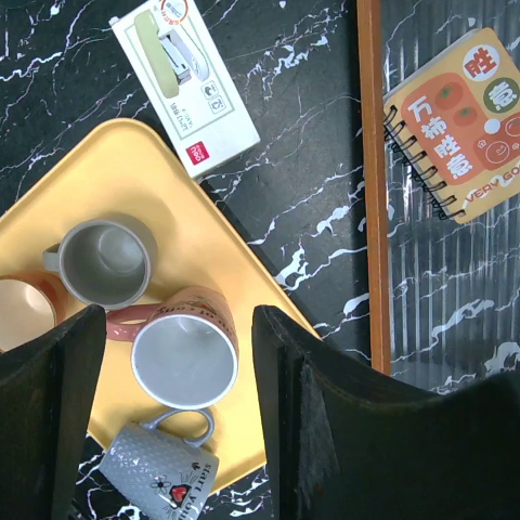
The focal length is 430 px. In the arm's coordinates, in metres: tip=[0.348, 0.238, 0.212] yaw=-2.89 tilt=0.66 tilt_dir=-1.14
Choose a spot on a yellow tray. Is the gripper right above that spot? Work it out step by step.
Yellow tray: at (121, 168)
Spot straight below the gripper: (216, 230)
Offset right in the picture ≈ -0.074 m
Offset up in the picture ≈ 0.046 m
Picture right, in the arm's axes = (cos(yaw), sin(yaw)) = (cos(-2.89), sin(-2.89)) = (-0.969, -0.249)
Picture up, in the arm's axes = (-sin(yaw), cos(yaw)) = (0.249, -0.969)
Move = offset right × picture right + offset up × picture up = -0.074 × (-0.969, -0.249) + 0.046 × (0.249, -0.969) = (0.083, -0.026) m
Target = tip + move = (0.348, 0.238) + (0.083, -0.026) = (0.431, 0.212) m
Length of the move = √(0.083² + (-0.026)²) = 0.087 m
Lined up (within 0.02 m)? 0.087 ≥ 0.02, so no
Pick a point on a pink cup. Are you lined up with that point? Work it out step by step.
Pink cup: at (184, 354)
Spot straight below the gripper: (216, 230)
Offset right in the picture ≈ -0.019 m
Offset up in the picture ≈ -0.087 m
Picture right, in the arm's axes = (cos(yaw), sin(yaw)) = (cos(-2.89), sin(-2.89)) = (-0.969, -0.249)
Picture up, in the arm's axes = (-sin(yaw), cos(yaw)) = (0.249, -0.969)
Move = offset right × picture right + offset up × picture up = -0.019 × (-0.969, -0.249) + (-0.087) × (0.249, -0.969) = (-0.003, 0.089) m
Target = tip + move = (0.348, 0.238) + (-0.003, 0.089) = (0.345, 0.327) m
Length of the move = √((-0.003)² + 0.089²) = 0.089 m
Lined up (within 0.02 m)? 0.089 ≥ 0.02, so no
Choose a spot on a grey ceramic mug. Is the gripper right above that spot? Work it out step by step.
Grey ceramic mug: at (163, 471)
Spot straight below the gripper: (216, 230)
Offset right in the picture ≈ -0.036 m
Offset up in the picture ≈ -0.189 m
Picture right, in the arm's axes = (cos(yaw), sin(yaw)) = (cos(-2.89), sin(-2.89)) = (-0.969, -0.249)
Picture up, in the arm's axes = (-sin(yaw), cos(yaw)) = (0.249, -0.969)
Move = offset right × picture right + offset up × picture up = -0.036 × (-0.969, -0.249) + (-0.189) × (0.249, -0.969) = (-0.012, 0.192) m
Target = tip + move = (0.348, 0.238) + (-0.012, 0.192) = (0.336, 0.430) m
Length of the move = √((-0.012)² + 0.192²) = 0.192 m
Lined up (within 0.02 m)? 0.192 ≥ 0.02, so no
